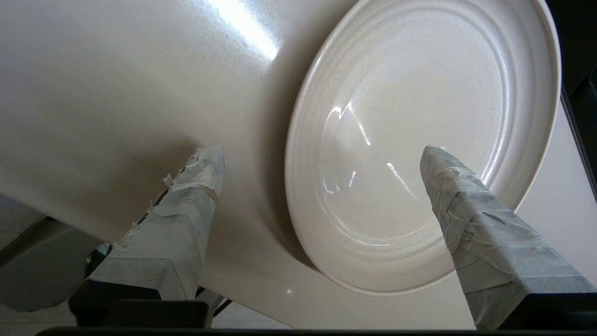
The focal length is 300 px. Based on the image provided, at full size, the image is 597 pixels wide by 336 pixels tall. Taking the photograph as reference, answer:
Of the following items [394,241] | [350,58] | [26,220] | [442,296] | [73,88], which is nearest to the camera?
[73,88]

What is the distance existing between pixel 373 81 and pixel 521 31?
10.0 cm

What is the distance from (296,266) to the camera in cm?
19.0

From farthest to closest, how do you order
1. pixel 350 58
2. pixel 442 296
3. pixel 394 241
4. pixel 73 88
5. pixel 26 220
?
1. pixel 26 220
2. pixel 442 296
3. pixel 394 241
4. pixel 350 58
5. pixel 73 88

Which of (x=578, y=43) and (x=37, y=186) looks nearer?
(x=37, y=186)

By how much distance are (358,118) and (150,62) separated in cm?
10.4

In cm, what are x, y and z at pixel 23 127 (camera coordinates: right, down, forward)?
(-10.5, -1.7, 11.4)

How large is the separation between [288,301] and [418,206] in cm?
10.7

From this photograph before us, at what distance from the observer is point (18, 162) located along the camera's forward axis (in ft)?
0.38

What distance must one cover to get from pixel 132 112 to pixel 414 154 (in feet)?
0.52

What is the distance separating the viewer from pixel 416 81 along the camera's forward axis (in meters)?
0.17

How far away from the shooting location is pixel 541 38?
17.9cm

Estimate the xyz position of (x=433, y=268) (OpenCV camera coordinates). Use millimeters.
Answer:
(95, 68, 215)

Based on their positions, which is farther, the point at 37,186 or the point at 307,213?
the point at 307,213

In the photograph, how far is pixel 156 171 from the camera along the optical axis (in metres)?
0.14

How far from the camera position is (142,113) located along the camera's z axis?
0.421ft

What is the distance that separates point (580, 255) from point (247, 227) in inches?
16.62

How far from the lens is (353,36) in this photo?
146 mm

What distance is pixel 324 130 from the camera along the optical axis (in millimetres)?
159

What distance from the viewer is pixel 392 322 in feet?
0.82

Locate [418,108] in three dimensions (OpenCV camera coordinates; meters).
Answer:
(0.070, -0.038, 0.180)

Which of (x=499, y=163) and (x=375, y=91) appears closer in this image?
(x=375, y=91)

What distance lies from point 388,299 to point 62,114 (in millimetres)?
235
